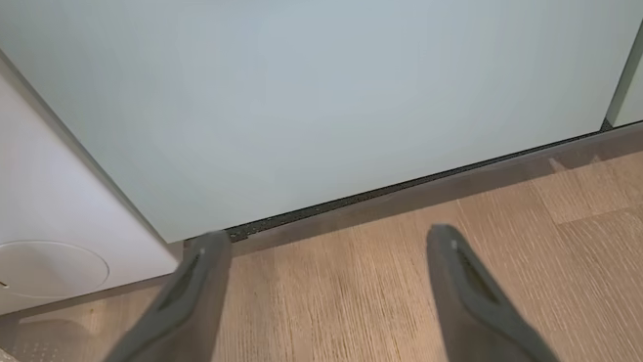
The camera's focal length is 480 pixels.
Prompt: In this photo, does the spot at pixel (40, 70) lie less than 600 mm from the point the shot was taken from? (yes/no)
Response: yes

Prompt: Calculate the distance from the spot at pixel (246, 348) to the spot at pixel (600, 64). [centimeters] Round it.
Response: 40 cm

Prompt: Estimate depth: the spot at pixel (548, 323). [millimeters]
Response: 429 mm

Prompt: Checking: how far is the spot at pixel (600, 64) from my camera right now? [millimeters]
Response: 370 mm

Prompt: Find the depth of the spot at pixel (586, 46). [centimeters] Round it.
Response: 35 cm

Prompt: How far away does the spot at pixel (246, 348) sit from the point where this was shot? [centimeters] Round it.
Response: 47 cm

